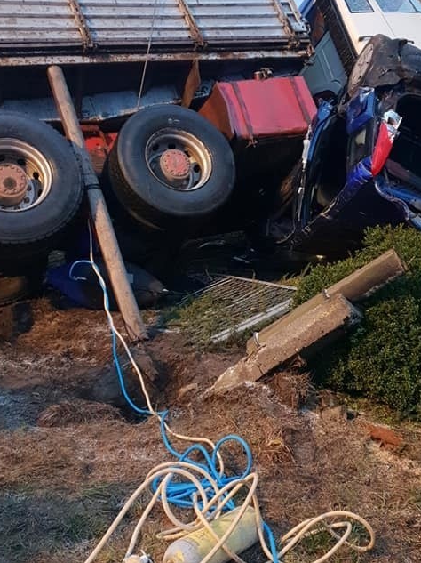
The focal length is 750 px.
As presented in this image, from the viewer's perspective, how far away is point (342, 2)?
26.5 ft

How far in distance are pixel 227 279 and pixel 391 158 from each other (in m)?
2.07

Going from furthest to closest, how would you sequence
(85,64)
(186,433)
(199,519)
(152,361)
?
(85,64) → (152,361) → (186,433) → (199,519)

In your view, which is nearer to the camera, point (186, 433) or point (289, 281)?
point (186, 433)

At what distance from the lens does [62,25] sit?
6.96 metres

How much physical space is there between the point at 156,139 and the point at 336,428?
10.9 feet

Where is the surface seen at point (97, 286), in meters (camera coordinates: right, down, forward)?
(-0.95, 0.04, 6.34)

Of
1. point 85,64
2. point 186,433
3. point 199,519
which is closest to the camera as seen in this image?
point 199,519

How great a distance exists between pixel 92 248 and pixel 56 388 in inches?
65.7

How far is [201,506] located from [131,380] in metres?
1.98

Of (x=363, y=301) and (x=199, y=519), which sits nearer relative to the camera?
(x=199, y=519)

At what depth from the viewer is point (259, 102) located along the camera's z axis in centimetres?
706

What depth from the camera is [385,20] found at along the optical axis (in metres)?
7.98

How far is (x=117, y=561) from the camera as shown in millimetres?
2909

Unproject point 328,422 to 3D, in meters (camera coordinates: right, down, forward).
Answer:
(0.67, 0.80, 4.24)

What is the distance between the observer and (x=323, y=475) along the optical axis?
371 cm

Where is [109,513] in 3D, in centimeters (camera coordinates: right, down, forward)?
(-42, 97, 323)

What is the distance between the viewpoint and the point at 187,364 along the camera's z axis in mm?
5166

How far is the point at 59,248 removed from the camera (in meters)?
6.49

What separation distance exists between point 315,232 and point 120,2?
3.07 m

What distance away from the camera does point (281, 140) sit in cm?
699

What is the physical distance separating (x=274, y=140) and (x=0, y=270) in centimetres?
275

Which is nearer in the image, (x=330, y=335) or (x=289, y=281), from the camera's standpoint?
(x=330, y=335)
